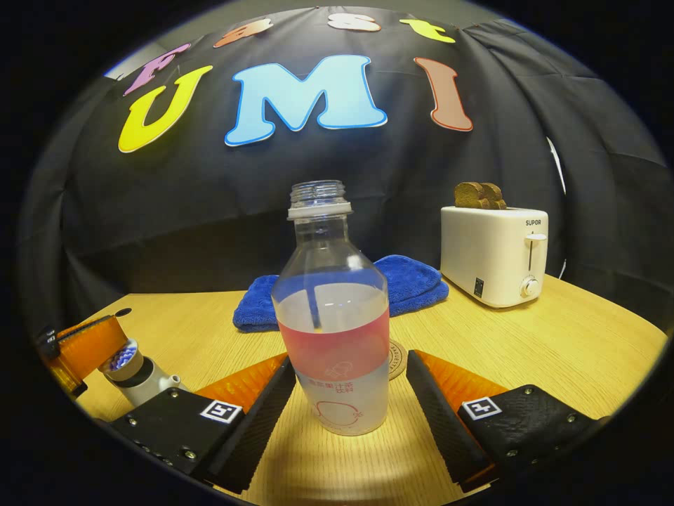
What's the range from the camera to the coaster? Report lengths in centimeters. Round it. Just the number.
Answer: 21
